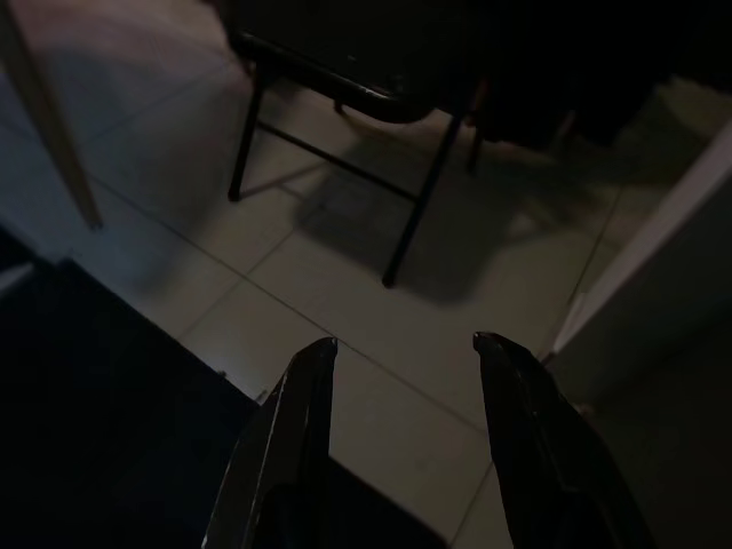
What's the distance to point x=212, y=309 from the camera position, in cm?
89.3 cm.
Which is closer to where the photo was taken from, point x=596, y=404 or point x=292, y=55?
Point x=292, y=55.
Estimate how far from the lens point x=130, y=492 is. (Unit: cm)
67.6 cm.
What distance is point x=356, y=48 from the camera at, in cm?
72.7 cm.
